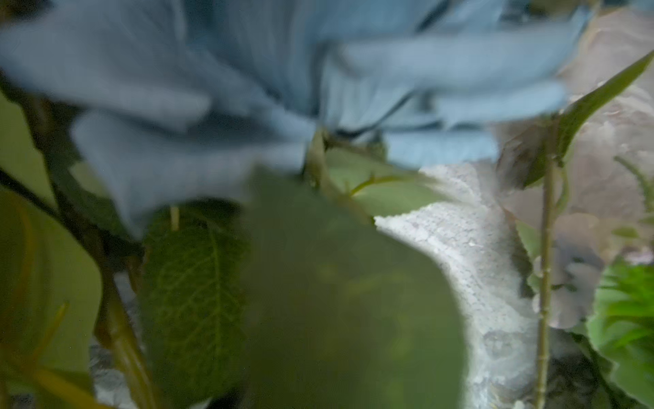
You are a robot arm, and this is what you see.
Need to know: does aligning with the thick stalk at (553,138) require a leftward move of the jaws? No
depth of the thick stalk at (553,138) 0.120 m
